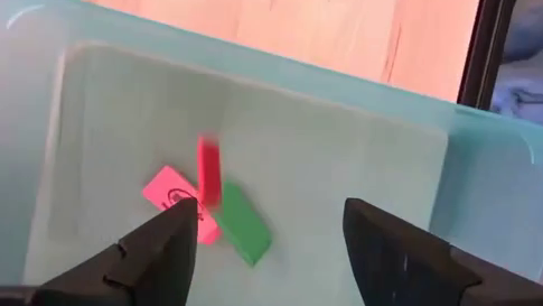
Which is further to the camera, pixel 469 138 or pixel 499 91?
pixel 499 91

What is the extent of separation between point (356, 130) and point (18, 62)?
0.613 feet

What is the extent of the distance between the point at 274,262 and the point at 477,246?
0.391 feet

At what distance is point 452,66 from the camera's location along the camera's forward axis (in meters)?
0.238

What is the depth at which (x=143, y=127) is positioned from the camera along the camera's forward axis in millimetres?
203

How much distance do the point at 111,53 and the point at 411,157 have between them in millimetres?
191

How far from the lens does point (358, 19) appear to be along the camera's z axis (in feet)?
0.726

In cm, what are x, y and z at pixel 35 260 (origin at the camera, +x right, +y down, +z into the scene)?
(-13.9, 6.3, 20.2)

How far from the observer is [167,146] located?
0.678 ft

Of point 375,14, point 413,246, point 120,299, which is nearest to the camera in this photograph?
point 120,299

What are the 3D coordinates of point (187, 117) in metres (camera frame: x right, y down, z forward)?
(-0.049, -0.021, 0.206)

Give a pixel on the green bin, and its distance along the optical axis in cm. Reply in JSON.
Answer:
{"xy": [17, 94], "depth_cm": 17.2}

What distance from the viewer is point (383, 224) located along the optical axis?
8.9 centimetres

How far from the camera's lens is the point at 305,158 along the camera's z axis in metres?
0.222

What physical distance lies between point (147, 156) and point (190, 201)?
11.7 centimetres

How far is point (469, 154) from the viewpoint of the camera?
0.740 feet

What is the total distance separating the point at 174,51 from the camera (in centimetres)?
20.0

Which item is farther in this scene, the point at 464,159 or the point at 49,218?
the point at 464,159
